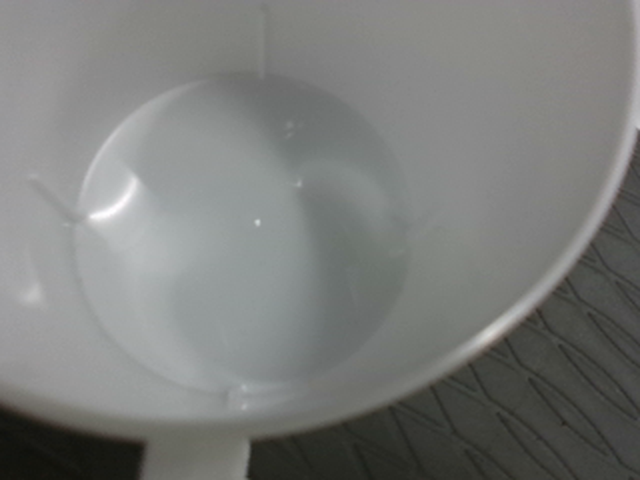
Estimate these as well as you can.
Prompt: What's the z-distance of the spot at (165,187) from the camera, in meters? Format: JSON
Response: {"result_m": 0.120}

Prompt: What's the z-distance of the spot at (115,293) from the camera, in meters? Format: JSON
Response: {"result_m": 0.112}

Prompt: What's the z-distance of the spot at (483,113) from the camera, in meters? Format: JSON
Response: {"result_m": 0.086}

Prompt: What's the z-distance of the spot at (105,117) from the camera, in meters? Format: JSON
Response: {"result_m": 0.111}

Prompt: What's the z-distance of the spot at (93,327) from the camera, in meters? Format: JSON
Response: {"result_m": 0.106}

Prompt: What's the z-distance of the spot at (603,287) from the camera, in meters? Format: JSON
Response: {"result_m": 0.134}

